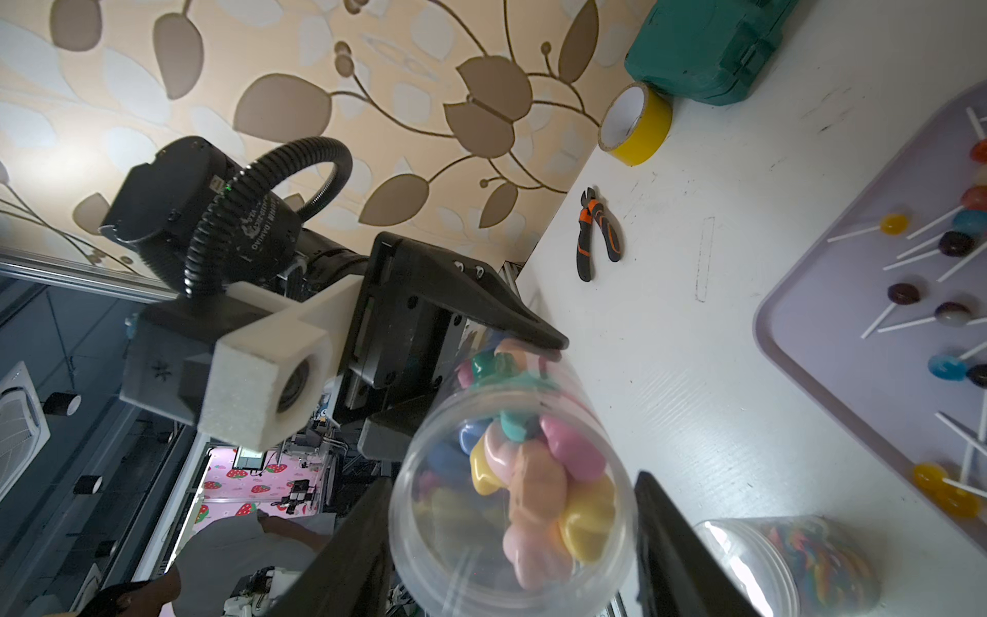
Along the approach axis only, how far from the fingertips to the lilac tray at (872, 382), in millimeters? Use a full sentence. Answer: To be level with the lilac tray at (872, 382), the gripper must still advance 127 millimeters.
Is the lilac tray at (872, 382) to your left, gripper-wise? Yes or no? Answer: no
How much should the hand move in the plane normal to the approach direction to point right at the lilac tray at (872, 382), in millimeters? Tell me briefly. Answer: Move 251 millimeters to the right and 63 millimeters down.
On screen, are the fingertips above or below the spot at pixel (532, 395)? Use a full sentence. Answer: The fingertips appear below the spot at pixel (532, 395) in the 2D image.
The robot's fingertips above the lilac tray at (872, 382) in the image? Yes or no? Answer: No.
